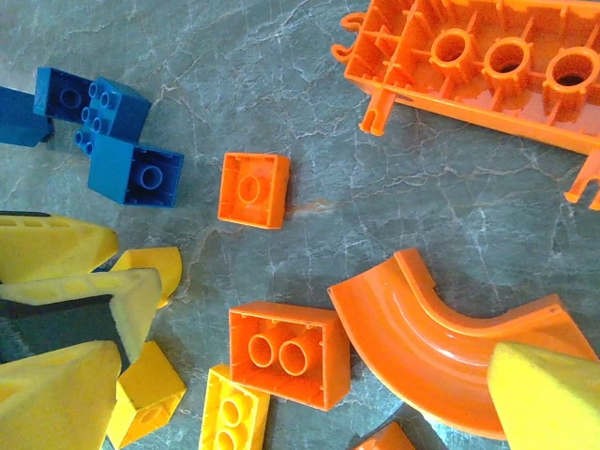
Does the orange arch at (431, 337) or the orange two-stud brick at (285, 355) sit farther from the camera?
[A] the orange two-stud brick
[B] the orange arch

[A] the orange two-stud brick

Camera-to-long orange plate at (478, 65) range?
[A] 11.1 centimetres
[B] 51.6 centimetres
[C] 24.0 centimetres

[A] 11.1 centimetres

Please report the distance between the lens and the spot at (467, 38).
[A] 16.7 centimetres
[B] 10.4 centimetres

[B] 10.4 centimetres

